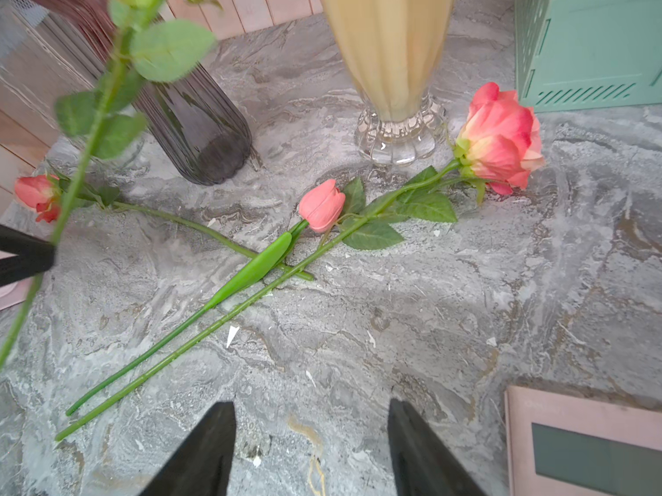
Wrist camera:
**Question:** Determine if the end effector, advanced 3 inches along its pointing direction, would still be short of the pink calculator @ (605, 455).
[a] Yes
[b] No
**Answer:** [b] No

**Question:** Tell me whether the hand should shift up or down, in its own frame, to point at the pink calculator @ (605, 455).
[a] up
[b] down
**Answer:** [b] down

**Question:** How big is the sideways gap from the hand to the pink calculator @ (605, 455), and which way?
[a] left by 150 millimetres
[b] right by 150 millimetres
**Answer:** [b] right by 150 millimetres

